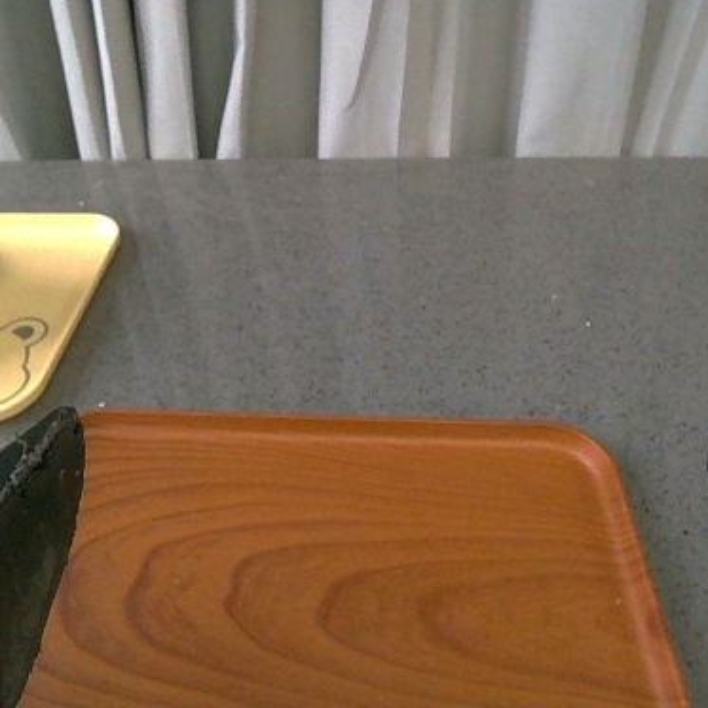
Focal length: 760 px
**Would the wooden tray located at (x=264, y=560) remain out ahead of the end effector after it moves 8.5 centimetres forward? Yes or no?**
yes

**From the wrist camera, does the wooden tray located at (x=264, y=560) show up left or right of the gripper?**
left

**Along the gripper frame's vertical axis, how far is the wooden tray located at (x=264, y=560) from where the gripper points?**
down by 22.6 centimetres

